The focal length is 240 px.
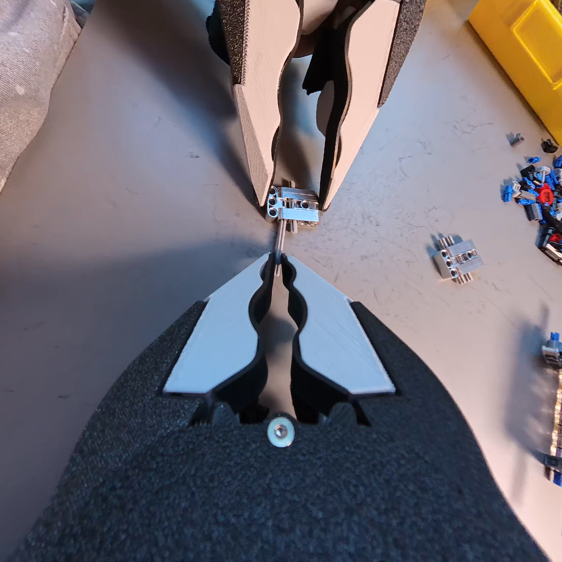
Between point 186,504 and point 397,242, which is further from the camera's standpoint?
point 397,242

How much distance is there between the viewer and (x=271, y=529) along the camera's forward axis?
3.9 centimetres

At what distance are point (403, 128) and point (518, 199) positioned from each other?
0.133 meters

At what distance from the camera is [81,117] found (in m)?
0.148

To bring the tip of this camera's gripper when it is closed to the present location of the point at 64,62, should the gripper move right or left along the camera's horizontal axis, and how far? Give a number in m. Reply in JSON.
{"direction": "left", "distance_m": 0.140}

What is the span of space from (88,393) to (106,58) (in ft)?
0.702

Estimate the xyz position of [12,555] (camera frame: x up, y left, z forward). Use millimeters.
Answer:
(-116, 113, 100)

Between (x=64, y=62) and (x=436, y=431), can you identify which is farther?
(x=64, y=62)

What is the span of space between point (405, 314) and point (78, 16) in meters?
0.311

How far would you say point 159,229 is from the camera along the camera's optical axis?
0.475 feet

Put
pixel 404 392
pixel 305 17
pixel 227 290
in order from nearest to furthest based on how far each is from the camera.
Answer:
pixel 404 392, pixel 227 290, pixel 305 17

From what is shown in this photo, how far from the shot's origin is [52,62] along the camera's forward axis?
0.138 m

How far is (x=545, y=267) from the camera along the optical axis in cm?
21.7

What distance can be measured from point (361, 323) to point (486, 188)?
0.238 m

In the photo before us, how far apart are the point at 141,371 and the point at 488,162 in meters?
0.327

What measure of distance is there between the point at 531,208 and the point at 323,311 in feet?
0.886

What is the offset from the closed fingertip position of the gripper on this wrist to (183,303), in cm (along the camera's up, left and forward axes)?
(-2.8, 5.7, -1.4)

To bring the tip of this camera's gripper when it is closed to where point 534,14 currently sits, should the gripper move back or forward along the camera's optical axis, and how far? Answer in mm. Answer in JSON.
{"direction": "forward", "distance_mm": 75}

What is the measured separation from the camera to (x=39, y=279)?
0.407 ft

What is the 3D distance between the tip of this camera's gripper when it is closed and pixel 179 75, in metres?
0.155

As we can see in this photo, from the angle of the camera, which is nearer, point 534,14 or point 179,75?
point 179,75

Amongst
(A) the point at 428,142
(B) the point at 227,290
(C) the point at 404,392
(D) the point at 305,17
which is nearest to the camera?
(C) the point at 404,392

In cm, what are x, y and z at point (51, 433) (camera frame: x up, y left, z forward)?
(-7.2, 10.8, 11.2)

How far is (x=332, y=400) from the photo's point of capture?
0.067 m

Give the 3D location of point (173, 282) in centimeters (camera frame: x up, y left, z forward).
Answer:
(-0.1, 6.4, 14.0)

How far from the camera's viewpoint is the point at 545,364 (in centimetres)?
19.2

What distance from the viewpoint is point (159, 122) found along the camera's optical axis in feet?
0.526
